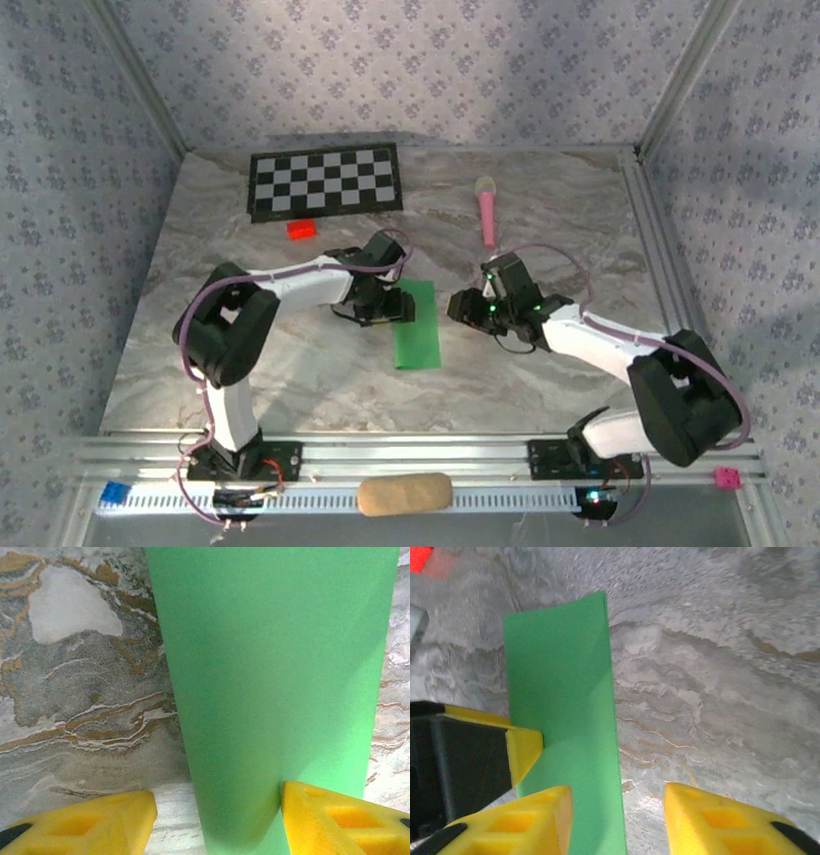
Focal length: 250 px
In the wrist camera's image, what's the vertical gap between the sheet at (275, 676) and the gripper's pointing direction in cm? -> Up: 4.3 cm
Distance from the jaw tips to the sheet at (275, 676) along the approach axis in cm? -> 1.2 cm
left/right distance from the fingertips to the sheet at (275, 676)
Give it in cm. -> Right: 2.1 cm
